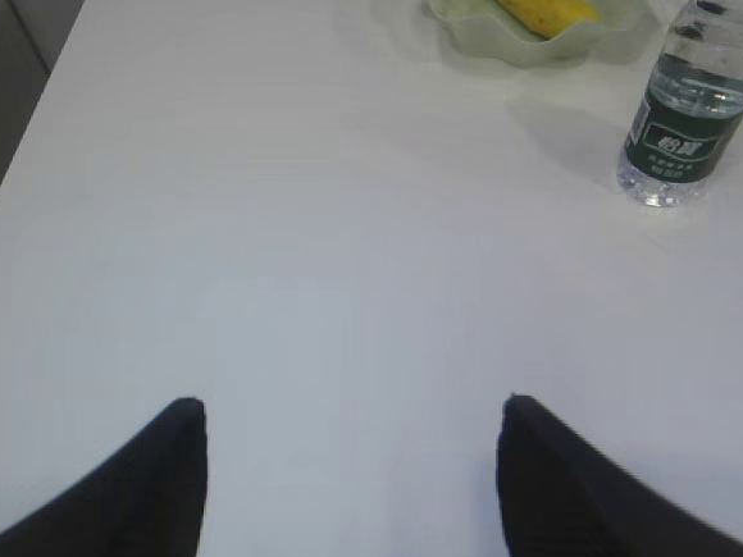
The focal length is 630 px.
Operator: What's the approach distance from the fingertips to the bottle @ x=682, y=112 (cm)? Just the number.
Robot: 28.5
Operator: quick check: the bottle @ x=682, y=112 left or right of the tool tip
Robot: right
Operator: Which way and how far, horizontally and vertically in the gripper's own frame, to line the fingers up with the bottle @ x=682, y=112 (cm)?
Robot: 19.8 right; 2.9 up
